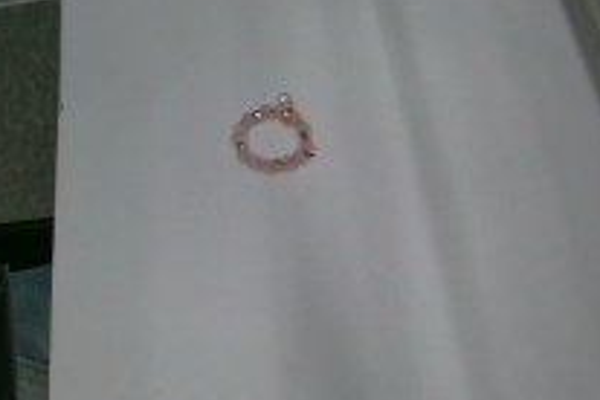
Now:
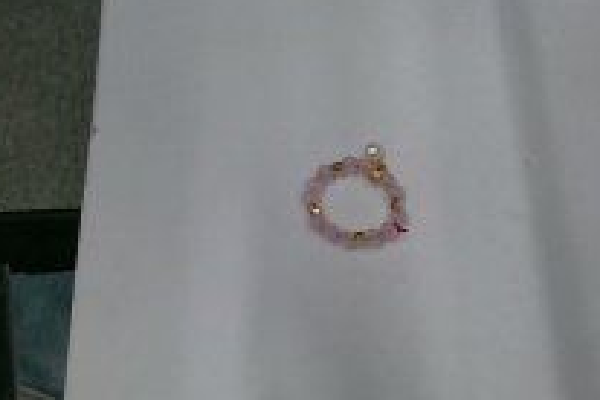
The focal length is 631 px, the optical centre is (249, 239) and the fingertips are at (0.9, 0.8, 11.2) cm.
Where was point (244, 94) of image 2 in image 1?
[180, 67]
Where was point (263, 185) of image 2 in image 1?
[199, 133]
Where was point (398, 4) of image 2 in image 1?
out of view
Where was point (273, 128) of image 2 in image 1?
[205, 90]
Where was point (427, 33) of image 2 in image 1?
[320, 9]
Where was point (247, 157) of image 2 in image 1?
[186, 114]
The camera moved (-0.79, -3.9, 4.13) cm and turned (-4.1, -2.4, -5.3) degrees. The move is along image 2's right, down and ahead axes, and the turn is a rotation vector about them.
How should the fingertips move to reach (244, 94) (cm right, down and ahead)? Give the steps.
Same point in image 1: (180, 67)
Lens distortion: small
Corrected for the turn = (180, 67) rotated by (4.1, 2.4, 5.3) degrees = (224, 14)
Disparity in y = 14 - 94 = -80 px
Pixels from centre = 14 - 239 = -225 px
Depth = (focal length * move down - pixels from centre * move ahead) / disparity = (631 * (-3.9) - (-225) * 4.13) / (-80) = (-2460.9 - (-929.25)) / (-80) = -1531.65 / (-80) = 19.1 cm
Right of the camera = (x - centre x) * depth / focal length = (244 - 249) * 19.1 / 631 = -0.2 cm
Down from the camera = (y - centre y) * depth / focal length = (94 - 239) * 19.1 / 631 = -4.4 cm
Offset = (right, down, depth) - fingertips = (-0.2, -4.4, 19.1) - (0.9, 0.8, 11.2) = (-1.1, -5.2, 7.9) cm
Between the fingers? no
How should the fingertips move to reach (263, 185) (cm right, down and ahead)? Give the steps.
Same point in image 1: (199, 133)
Lens distortion: small
Corrected for the turn = (199, 133) rotated by (4.1, 2.4, 5.3) degrees = (237, 83)
Disparity in y = 83 - 185 = -102 px
Pixels from centre = 83 - 239 = -156 px
Depth = (focal length * move down - pixels from centre * move ahead) / disparity = (631 * (-3.9) - (-156) * 4.13) / (-102) = (-2460.9 - (-644.28)) / (-102) = -1816.62 / (-102) = 17.8 cm
Right of the camera = (x - centre x) * depth / focal length = (263 - 249) * 17.8 / 631 = 0.4 cm
Down from the camera = (y - centre y) * depth / focal length = (185 - 239) * 17.8 / 631 = -1.5 cm
Offset = (right, down, depth) - fingertips = (0.4, -1.5, 17.8) - (0.9, 0.8, 11.2) = (-0.5, -2.3, 6.6) cm
Between the fingers? no
